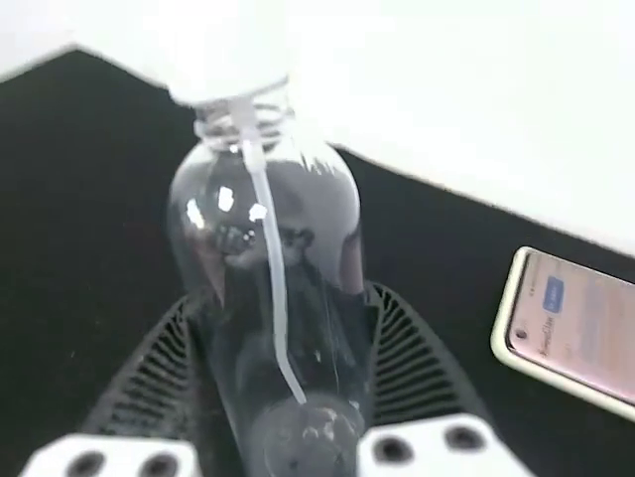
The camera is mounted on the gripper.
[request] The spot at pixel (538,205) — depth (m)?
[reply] I'd say 0.292 m.
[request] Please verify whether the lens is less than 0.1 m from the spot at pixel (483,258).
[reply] No.
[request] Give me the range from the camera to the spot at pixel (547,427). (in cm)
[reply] I'd estimate 18.4 cm.
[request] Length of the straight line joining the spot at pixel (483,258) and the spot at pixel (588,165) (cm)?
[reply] About 8.6 cm, straight-line.
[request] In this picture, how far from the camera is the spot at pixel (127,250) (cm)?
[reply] 24.4 cm.
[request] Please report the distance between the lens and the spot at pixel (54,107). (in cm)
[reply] It's 35.7 cm away.
